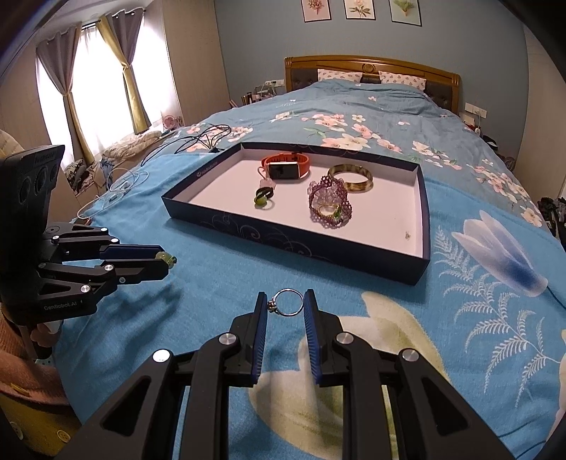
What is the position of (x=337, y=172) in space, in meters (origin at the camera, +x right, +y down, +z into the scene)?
(0.076, -0.103, 0.292)

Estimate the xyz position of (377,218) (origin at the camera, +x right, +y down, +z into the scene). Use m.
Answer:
(0.101, -0.029, 0.217)

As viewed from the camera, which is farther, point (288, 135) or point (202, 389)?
point (288, 135)

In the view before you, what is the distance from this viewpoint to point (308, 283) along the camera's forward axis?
17.1cm

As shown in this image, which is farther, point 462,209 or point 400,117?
point 400,117

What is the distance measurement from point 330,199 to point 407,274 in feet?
0.385

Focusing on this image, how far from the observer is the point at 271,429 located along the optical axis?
3.76 inches

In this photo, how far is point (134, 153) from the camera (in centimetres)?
161.2

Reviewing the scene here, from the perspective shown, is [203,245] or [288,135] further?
[288,135]

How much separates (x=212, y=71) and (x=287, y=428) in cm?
310.7

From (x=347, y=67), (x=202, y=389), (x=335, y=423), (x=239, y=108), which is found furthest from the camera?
(x=347, y=67)

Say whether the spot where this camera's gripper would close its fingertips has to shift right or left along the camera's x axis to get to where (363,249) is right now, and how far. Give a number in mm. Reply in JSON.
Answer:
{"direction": "right", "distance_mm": 58}

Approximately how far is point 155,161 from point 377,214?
0.531 metres

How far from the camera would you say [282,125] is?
0.617 m

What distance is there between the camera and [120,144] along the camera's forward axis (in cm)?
158.9

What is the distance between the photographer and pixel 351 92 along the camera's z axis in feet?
4.539

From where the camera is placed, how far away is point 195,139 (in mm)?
859

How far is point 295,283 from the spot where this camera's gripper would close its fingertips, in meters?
0.045

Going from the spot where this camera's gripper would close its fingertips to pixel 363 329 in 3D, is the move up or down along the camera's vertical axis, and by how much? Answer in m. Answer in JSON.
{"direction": "down", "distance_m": 0.023}

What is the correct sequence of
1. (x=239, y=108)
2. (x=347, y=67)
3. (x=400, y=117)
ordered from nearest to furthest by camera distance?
(x=400, y=117), (x=239, y=108), (x=347, y=67)

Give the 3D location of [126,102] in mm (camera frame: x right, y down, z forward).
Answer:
(-1771, -1613, 1553)

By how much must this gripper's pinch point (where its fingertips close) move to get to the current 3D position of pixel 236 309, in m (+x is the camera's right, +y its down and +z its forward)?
(-0.038, 0.013, 0.031)

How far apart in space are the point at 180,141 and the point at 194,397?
1.082 m

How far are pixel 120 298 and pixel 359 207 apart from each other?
0.278 meters

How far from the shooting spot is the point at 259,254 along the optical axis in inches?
7.83

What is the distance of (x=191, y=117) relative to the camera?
206.6 centimetres

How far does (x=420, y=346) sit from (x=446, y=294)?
5.5 centimetres
